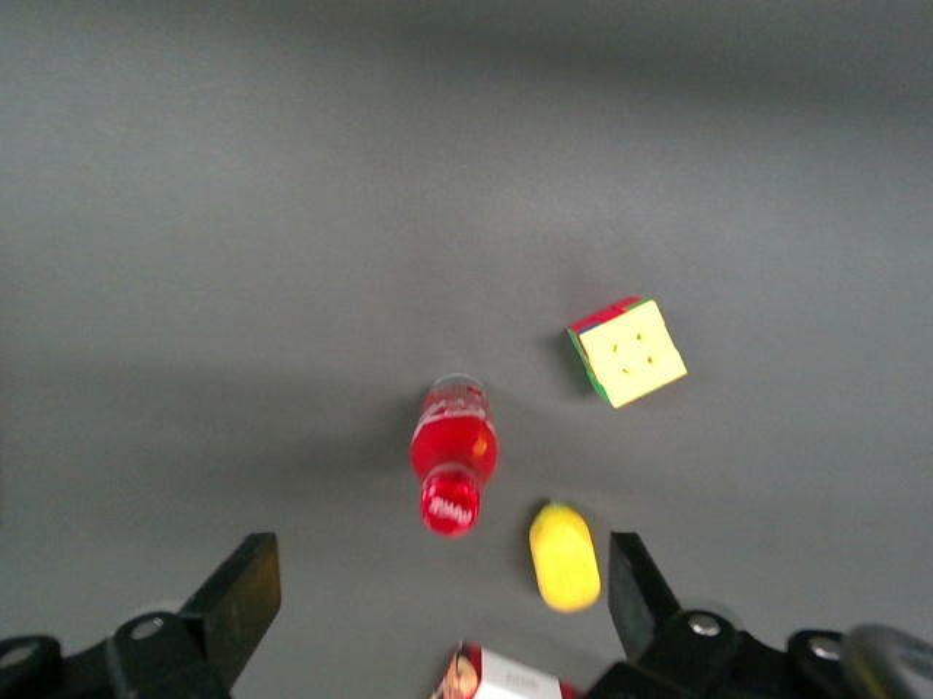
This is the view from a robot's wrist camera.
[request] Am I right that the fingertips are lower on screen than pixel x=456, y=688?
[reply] No.
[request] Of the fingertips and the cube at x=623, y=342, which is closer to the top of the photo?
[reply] The cube at x=623, y=342.
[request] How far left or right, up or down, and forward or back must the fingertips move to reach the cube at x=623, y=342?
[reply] 4.2 inches right, then 1.2 inches up, then 8.5 inches forward.
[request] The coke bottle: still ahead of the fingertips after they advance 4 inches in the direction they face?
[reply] Yes.
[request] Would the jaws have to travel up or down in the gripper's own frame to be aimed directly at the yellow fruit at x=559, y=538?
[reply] Down.
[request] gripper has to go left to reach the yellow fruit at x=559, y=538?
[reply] No.
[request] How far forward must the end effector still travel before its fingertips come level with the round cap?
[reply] 3.8 inches.
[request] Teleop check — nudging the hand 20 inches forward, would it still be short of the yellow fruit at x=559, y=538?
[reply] No.
